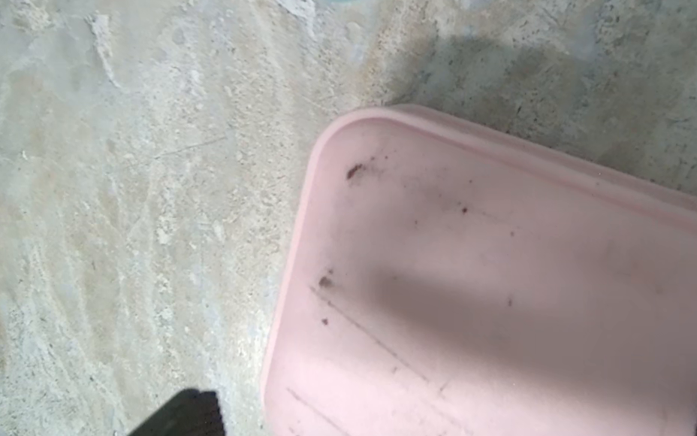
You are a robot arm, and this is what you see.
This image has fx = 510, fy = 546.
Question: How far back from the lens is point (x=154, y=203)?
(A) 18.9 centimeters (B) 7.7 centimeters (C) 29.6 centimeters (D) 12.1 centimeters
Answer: A

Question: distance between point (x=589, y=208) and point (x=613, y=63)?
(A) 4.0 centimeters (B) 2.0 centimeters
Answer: A

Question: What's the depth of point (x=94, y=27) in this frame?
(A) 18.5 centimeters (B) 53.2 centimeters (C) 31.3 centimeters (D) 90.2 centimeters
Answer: A

